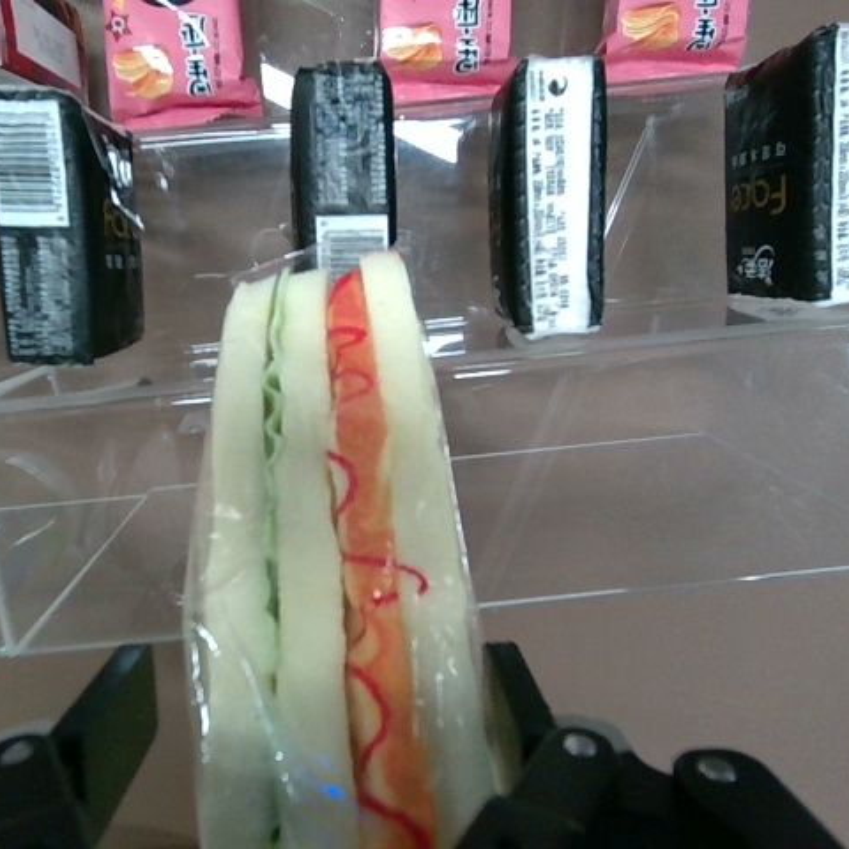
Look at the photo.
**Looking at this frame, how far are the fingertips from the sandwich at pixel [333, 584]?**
0.032 m.

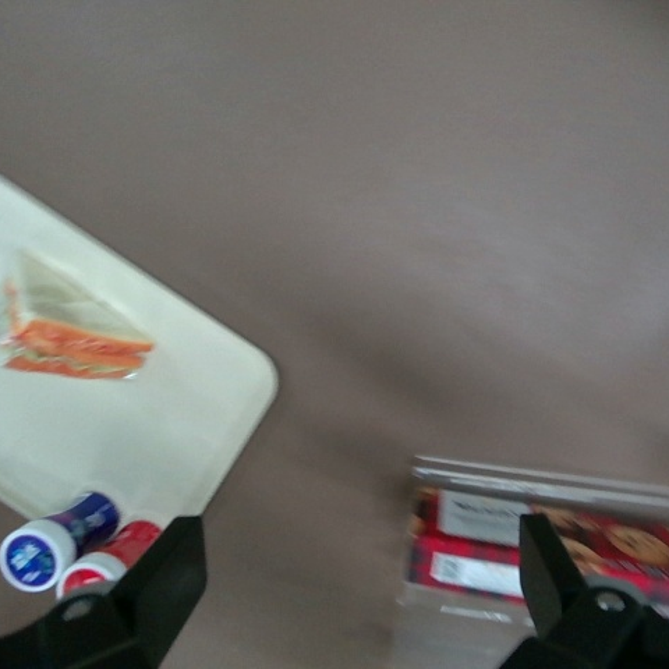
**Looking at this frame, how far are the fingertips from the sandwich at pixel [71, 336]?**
0.374 m.

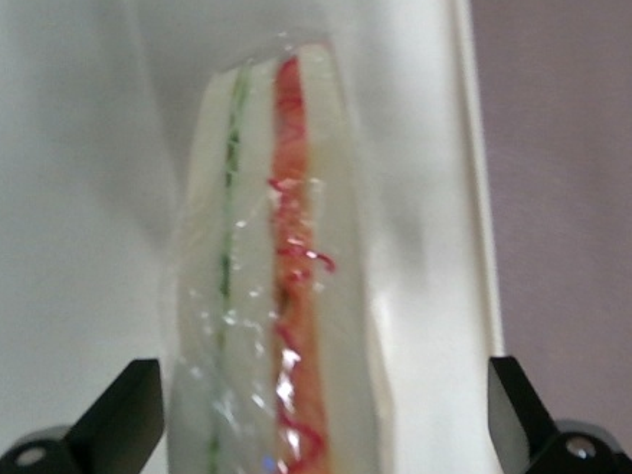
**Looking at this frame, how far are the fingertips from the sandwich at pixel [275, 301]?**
0.029 m.

